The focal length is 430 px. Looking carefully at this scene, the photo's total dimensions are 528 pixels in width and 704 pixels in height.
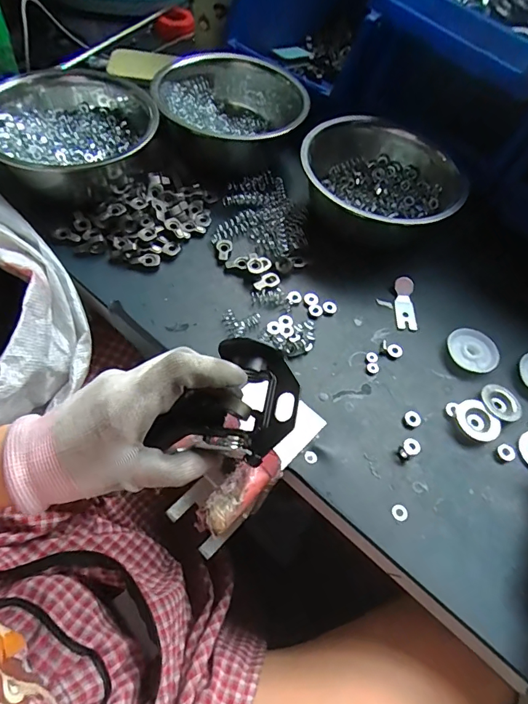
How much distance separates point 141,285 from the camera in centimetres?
44.0

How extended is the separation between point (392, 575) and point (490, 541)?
0.08 metres

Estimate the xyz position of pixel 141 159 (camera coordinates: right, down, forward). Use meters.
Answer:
(-0.138, -0.217, 0.479)

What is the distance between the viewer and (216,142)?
0.47m

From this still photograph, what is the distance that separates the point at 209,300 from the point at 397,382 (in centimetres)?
20.2

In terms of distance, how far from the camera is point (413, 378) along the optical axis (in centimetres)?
40.8

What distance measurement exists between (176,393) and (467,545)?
264 mm

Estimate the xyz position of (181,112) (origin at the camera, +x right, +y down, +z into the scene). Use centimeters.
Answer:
(-9.7, -28.1, 50.1)

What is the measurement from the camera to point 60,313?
425 millimetres

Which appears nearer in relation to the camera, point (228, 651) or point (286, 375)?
point (286, 375)

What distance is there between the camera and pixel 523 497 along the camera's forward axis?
1.184 ft

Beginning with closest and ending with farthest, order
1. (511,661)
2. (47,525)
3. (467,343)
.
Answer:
(511,661)
(47,525)
(467,343)

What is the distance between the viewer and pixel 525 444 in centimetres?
38.5

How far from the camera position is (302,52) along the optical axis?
1.993 feet

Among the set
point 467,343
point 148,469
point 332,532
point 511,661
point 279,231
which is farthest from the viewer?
point 332,532

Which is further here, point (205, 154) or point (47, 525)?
point (205, 154)

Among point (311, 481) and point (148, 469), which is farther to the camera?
point (311, 481)

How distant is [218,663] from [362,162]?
1.814 ft

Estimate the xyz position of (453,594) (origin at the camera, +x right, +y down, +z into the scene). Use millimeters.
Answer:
(141, 181, 319)

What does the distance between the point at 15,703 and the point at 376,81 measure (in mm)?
649

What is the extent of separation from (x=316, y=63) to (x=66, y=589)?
2.324ft

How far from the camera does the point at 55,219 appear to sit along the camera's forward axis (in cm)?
46.8

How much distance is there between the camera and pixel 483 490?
362 mm
